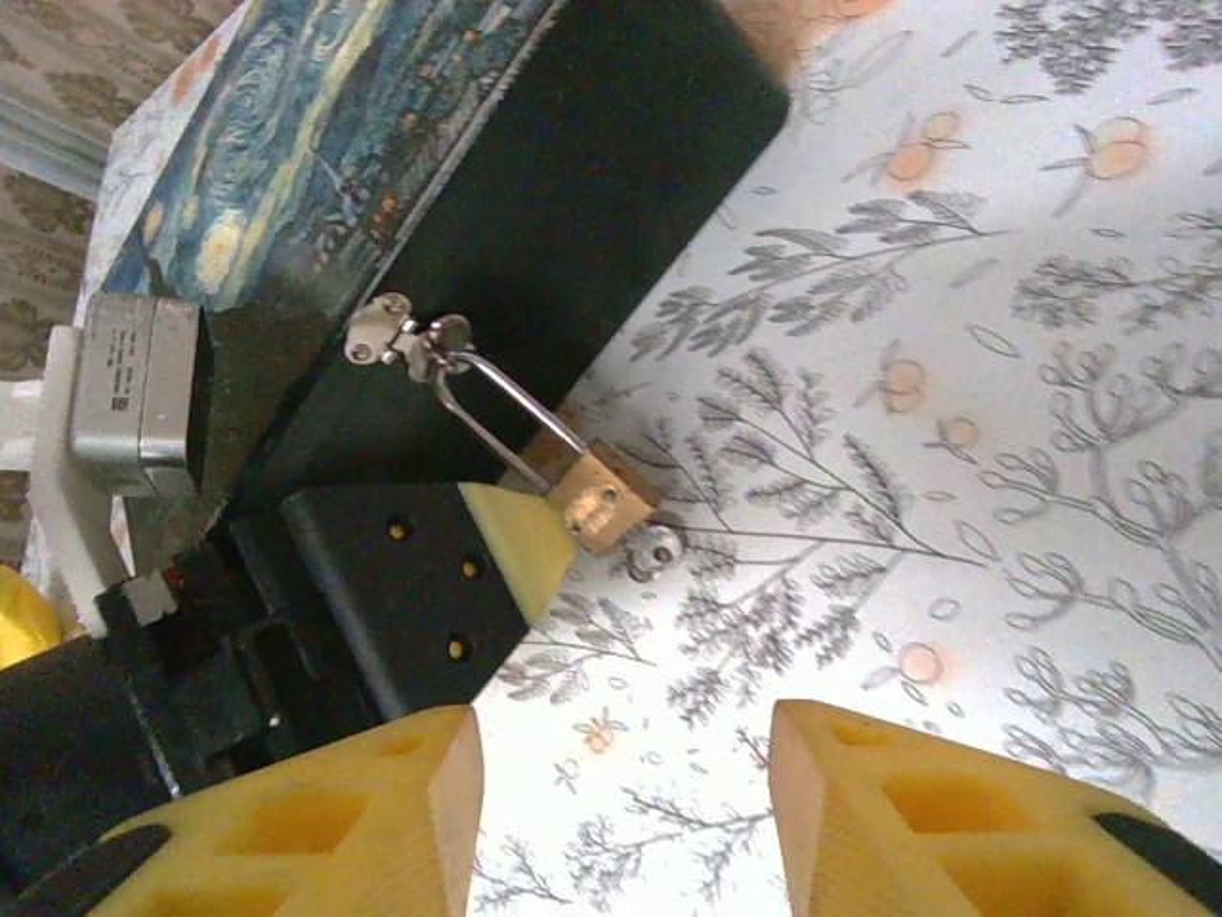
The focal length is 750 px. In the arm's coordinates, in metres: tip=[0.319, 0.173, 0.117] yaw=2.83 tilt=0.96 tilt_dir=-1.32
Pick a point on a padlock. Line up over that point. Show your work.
Padlock: pixel (602, 501)
Spot straight below the gripper: (898, 722)
Offset right in the picture ≈ -0.065 m
Offset up in the picture ≈ 0.059 m
Picture right, in the arm's axes = (cos(yaw), sin(yaw)) = (cos(2.83), sin(2.83)) = (-0.952, 0.307)
Picture up, in the arm's axes = (-sin(yaw), cos(yaw)) = (-0.307, -0.952)
Move = offset right × picture right + offset up × picture up = -0.065 × (-0.952, 0.307) + 0.059 × (-0.307, -0.952) = (0.044, -0.076) m
New position = tip + move = (0.319, 0.173) + (0.044, -0.076) = (0.363, 0.097) m
Distance to move = √(0.044² + (-0.076)²) = 0.088 m
Already lined up (within 0.02 m)? 0.088 ≥ 0.02, so no
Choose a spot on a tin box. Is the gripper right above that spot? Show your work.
Tin box: pixel (556, 193)
Spot straight below the gripper: (898, 722)
Offset right in the picture ≈ -0.050 m
Offset up in the picture ≈ 0.133 m
Picture right, in the arm's axes = (cos(yaw), sin(yaw)) = (cos(2.83), sin(2.83)) = (-0.952, 0.307)
Picture up, in the arm's axes = (-sin(yaw), cos(yaw)) = (-0.307, -0.952)
Move = offset right × picture right + offset up × picture up = -0.050 × (-0.952, 0.307) + 0.133 × (-0.307, -0.952) = (0.007, -0.142) m
New position = tip + move = (0.319, 0.173) + (0.007, -0.142) = (0.326, 0.031) m
Distance to move = √(0.007² + (-0.142)²) = 0.142 m
Lined up (within 0.02 m)? 0.142 ≥ 0.02, so no
